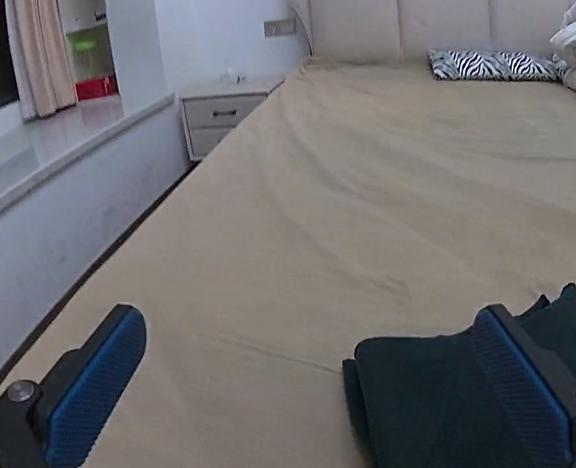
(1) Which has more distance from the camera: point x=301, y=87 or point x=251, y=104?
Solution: I'd go with point x=251, y=104.
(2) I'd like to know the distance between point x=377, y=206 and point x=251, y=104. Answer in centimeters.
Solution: Somewhere around 131.0 cm.
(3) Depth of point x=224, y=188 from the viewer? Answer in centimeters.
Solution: Roughly 66.6 cm.
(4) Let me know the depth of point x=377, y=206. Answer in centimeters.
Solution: It's roughly 56.3 cm from the lens.
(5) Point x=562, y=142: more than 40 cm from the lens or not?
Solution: yes
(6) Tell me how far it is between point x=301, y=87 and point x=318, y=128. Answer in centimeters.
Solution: Somewhere around 47.9 cm.
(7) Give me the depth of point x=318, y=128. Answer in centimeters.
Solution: Approximately 88.8 cm.
